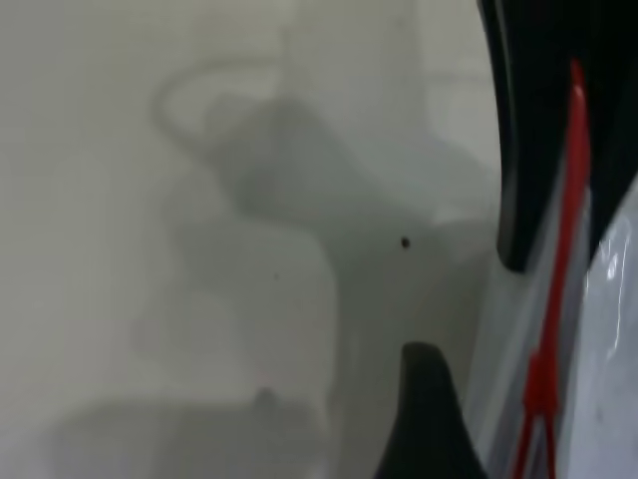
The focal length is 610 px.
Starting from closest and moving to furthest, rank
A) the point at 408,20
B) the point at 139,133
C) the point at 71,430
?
the point at 71,430 < the point at 139,133 < the point at 408,20

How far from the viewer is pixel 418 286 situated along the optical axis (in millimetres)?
271

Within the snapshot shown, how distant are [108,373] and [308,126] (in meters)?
0.136

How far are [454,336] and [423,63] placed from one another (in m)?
0.136

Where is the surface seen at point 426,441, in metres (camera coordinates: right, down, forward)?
(0.015, 0.028, 0.089)

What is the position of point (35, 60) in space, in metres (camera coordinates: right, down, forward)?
(-0.122, -0.078, 0.258)

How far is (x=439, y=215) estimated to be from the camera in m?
0.283

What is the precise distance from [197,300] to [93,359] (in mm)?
44

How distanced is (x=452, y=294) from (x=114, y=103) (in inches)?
6.64

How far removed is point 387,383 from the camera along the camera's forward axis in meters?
0.255

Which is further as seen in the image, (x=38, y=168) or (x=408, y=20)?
(x=408, y=20)

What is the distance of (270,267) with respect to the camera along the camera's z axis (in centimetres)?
25.7

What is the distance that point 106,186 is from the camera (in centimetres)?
25.1

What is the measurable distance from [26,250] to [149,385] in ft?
0.229

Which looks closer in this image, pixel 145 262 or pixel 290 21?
pixel 145 262

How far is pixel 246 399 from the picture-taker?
24.0 centimetres

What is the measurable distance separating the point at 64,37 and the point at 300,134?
0.356 ft

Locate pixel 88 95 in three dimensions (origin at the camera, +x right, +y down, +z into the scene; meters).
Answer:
(-0.100, -0.064, 0.260)

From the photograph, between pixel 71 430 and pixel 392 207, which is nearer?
pixel 71 430

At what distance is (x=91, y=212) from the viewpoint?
246 millimetres

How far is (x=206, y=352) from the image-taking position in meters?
0.241

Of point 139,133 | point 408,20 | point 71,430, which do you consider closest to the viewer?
point 71,430

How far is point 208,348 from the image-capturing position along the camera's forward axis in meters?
0.242
